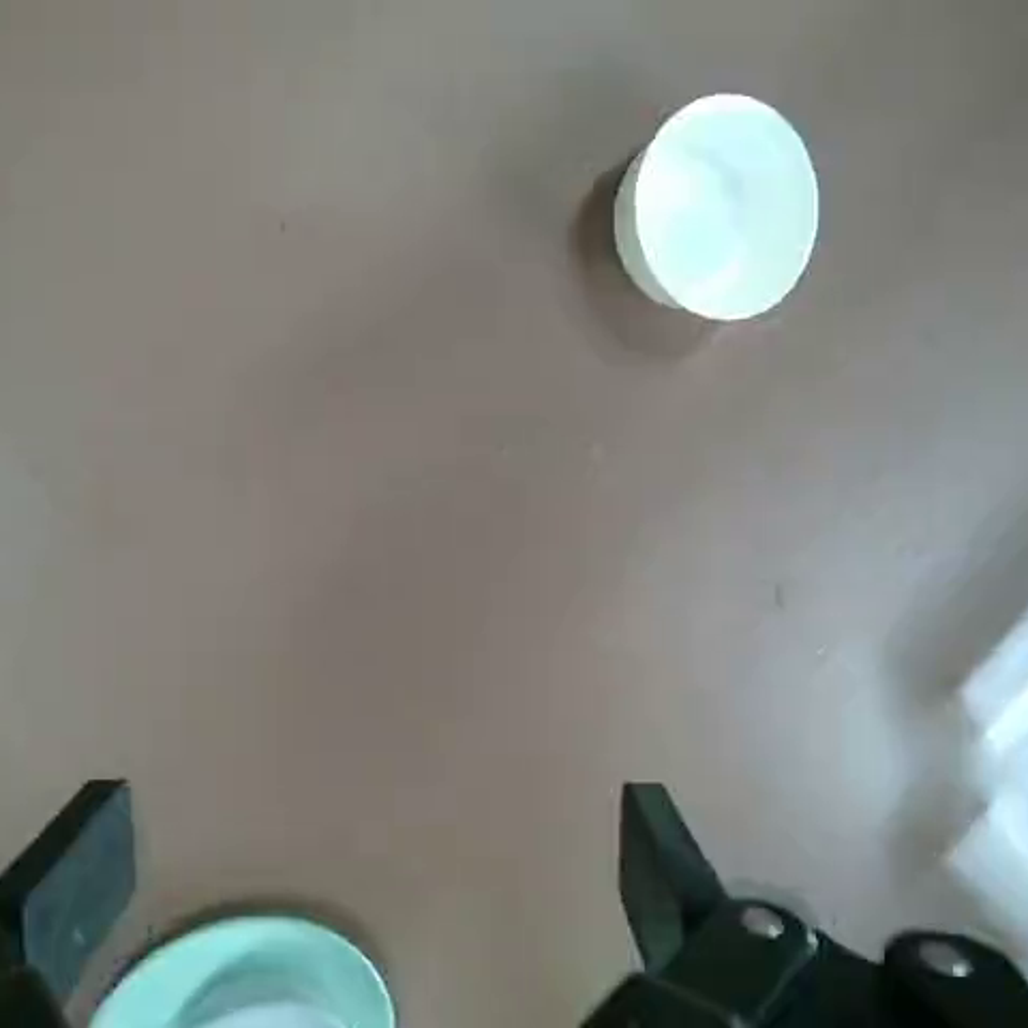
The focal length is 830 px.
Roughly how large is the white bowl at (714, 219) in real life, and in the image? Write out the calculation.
Real size: about 11.7 cm
Opposite edges: (687, 309), (753, 98)
Size in the image = sqrt((753 - 687)^2 + (309 - 98)^2) = 221 px
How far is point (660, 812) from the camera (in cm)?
12.6
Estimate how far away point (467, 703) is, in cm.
51.2
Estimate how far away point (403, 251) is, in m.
0.457
